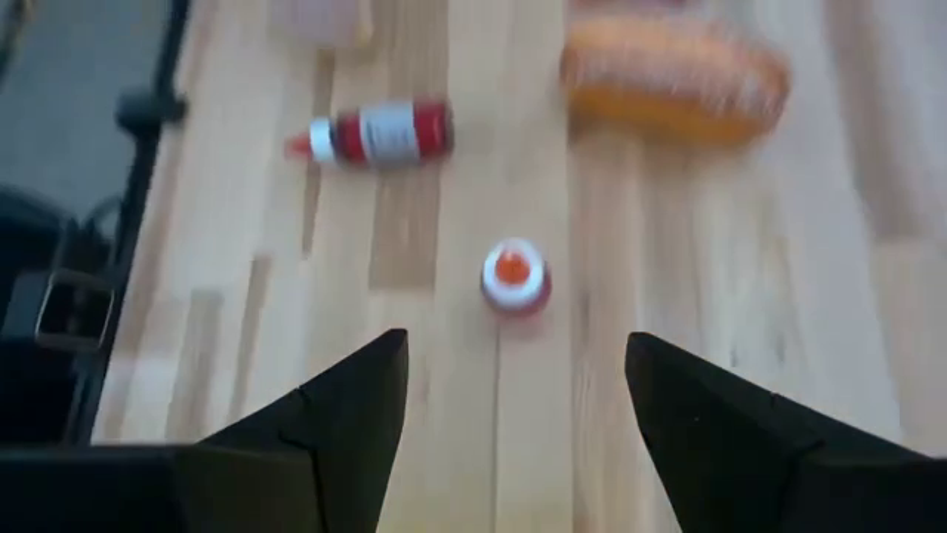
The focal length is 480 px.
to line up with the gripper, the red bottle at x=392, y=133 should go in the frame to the right.
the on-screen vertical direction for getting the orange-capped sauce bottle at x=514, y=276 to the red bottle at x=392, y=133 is up
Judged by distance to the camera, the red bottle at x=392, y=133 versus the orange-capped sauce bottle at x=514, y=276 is farther.
